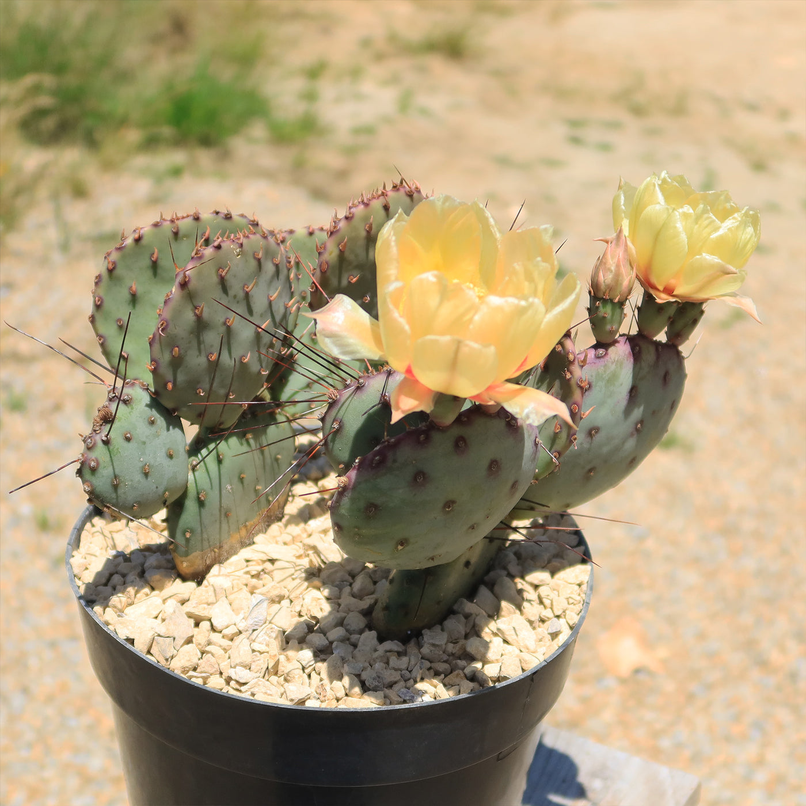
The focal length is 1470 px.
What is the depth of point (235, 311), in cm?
46.3
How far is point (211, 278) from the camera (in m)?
0.455
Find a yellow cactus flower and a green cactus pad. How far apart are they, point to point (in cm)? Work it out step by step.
Yellow cactus flower: pixel (457, 310), depth ≈ 36.7 cm
Green cactus pad: pixel (433, 489), depth ≈ 40.2 cm
Offset in the image plane ≈ 4.7 cm
Depth offset = 40.2 - 36.7 = 3.5 cm
Distance = √(offset in the image plane² + depth offset²) = √(4.7² + 3.5²) = 5.9 cm
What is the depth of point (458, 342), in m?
0.362
